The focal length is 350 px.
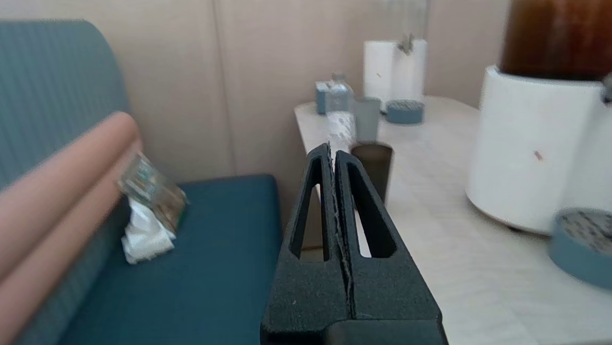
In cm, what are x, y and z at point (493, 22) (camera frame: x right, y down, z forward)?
(77.0, -61.7, 143.0)

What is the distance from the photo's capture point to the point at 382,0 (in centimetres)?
115.5

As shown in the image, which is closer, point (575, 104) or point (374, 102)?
point (575, 104)

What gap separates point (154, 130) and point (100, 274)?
25.23 inches

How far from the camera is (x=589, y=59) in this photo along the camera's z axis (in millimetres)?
456

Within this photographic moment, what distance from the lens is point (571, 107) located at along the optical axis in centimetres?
46.1

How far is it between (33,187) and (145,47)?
2.486ft

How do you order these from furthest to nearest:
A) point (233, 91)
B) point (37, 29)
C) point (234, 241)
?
point (233, 91)
point (234, 241)
point (37, 29)

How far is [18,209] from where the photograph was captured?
61.3 centimetres

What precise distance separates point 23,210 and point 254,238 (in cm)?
58.0

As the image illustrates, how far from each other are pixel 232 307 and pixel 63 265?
367mm

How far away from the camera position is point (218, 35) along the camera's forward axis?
50.39 inches

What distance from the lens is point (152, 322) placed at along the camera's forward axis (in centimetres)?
76.3

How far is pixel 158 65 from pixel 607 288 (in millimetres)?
1368

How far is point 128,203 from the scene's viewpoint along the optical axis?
1110mm

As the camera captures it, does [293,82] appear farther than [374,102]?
Yes

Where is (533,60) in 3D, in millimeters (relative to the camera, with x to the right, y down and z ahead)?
(321, -158, 491)

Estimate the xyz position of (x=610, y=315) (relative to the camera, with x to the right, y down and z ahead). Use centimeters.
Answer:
(36.3, 17.0, 42.0)

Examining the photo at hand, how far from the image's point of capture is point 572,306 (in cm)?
43.1

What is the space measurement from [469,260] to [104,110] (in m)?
1.074

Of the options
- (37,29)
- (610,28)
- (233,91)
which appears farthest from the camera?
(233,91)

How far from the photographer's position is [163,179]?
1153 millimetres

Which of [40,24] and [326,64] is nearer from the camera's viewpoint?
[40,24]
